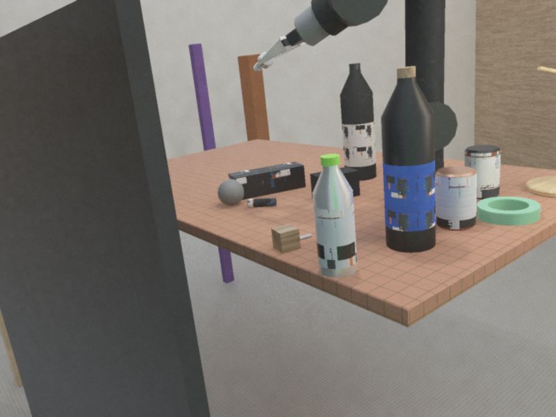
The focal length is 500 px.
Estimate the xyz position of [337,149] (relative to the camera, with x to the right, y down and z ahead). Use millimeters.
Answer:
(220, -220, 1853)

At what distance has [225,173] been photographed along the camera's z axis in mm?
1647

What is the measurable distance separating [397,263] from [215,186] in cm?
77.1

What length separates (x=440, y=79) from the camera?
1.050m

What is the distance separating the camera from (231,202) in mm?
1245

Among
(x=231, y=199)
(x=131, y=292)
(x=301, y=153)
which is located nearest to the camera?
(x=131, y=292)

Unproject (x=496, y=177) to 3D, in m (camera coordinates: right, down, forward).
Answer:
(0.481, -0.068, 1.100)

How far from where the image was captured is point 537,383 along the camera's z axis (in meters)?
1.757

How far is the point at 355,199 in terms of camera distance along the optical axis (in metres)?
1.216

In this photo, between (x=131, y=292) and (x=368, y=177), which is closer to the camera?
(x=131, y=292)

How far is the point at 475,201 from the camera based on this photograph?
3.086 feet

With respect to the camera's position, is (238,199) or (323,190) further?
(238,199)

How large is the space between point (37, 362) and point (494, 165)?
1226mm

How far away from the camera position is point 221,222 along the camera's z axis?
3.775 ft

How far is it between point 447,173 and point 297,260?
1.072 ft

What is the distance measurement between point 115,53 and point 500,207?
87.4 cm

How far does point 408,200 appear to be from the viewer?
84.5cm
